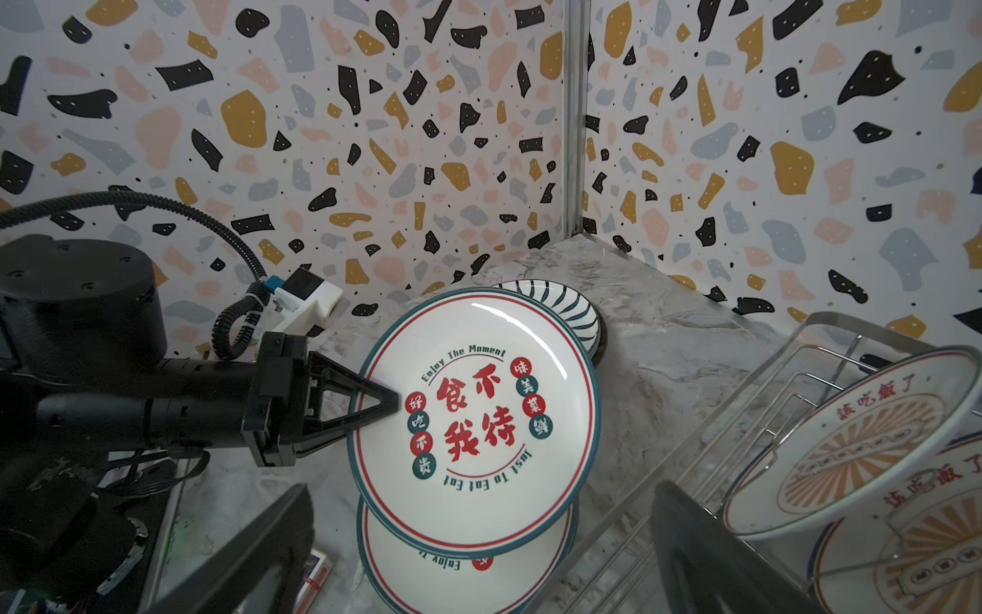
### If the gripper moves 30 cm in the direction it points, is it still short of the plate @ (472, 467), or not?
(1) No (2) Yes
1

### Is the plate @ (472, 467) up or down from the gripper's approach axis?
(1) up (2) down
2

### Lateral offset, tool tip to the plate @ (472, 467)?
0.6 cm to the left.

